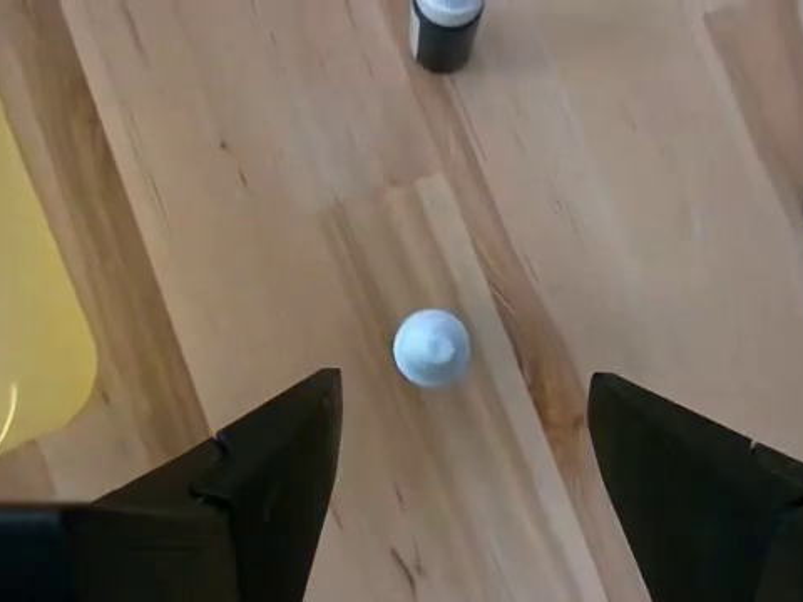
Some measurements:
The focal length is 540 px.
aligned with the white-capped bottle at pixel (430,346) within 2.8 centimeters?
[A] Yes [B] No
[A]
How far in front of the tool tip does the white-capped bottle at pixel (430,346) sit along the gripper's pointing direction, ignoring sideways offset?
0.006 meters
